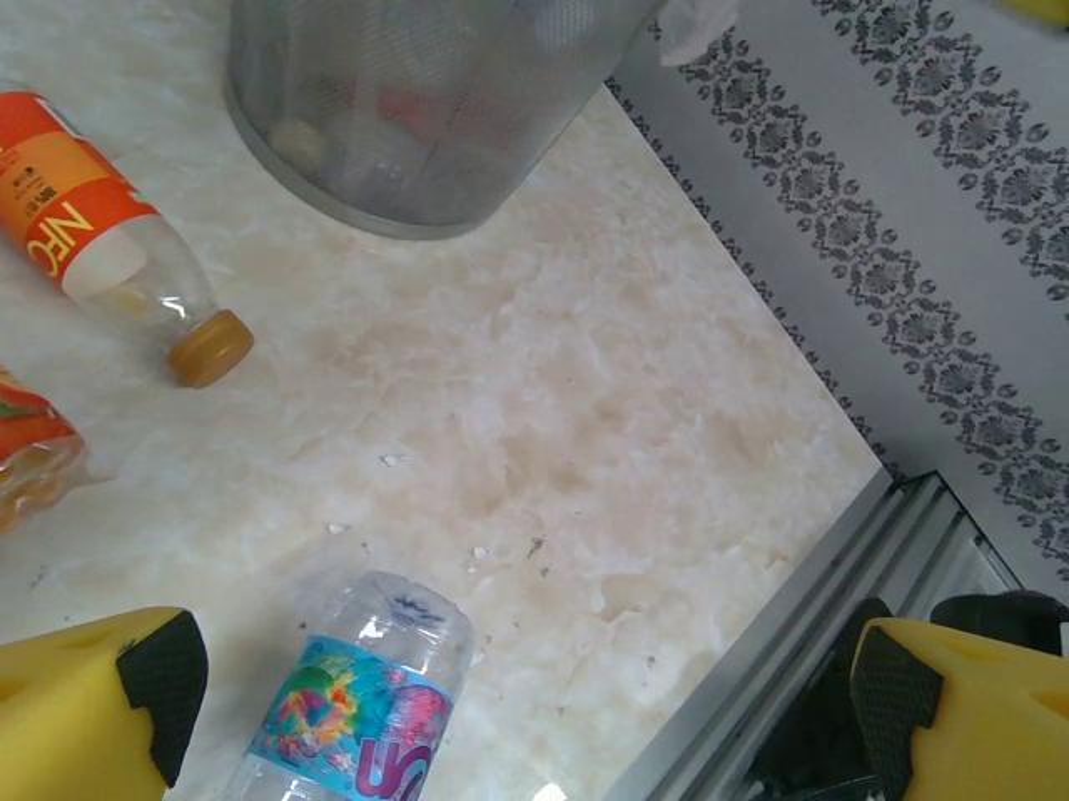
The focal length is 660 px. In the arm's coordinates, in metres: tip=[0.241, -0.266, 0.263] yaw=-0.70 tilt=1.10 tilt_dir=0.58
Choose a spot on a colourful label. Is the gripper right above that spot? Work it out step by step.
Colourful label: at (354, 721)
Where the gripper would land: (257, 749)
Gap right in the image ~ 0.029 m
Gap up in the image ~ 0.010 m
Image right, in the arm's axes = (cos(yaw), sin(yaw)) = (cos(-0.70), sin(-0.70)) = (0.765, -0.644)
Image up, in the arm's axes = (-sin(yaw), cos(yaw)) = (0.644, 0.765)
Move = gap right * image right + gap up * image up = 0.029 * (0.765, -0.644) + 0.010 * (0.644, 0.765) = (0.029, -0.011) m
Goal = tip + move = (0.241, -0.266) + (0.029, -0.011) = (0.270, -0.277) m
Length of the move = sqrt(0.029**2 + (-0.011)**2) = 0.031 m
Lined up (within 0.02 m)? 0.031 >= 0.02, so no
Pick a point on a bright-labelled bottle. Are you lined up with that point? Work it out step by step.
Bright-labelled bottle: at (72, 212)
Where the gripper would land: (257, 749)
Gap right in the image ~ -0.127 m
Gap up in the image ~ 0.205 m
Image right, in the arm's axes = (cos(yaw), sin(yaw)) = (cos(-0.70), sin(-0.70)) = (0.765, -0.644)
Image up, in the arm's axes = (-sin(yaw), cos(yaw)) = (0.644, 0.765)
Move = gap right * image right + gap up * image up = -0.127 * (0.765, -0.644) + 0.205 * (0.644, 0.765) = (0.035, 0.239) m
Goal = tip + move = (0.241, -0.266) + (0.035, 0.239) = (0.276, -0.027) m
Length of the move = sqrt(0.035**2 + 0.239**2) = 0.242 m
Lined up (within 0.02 m)? 0.242 >= 0.02, so no
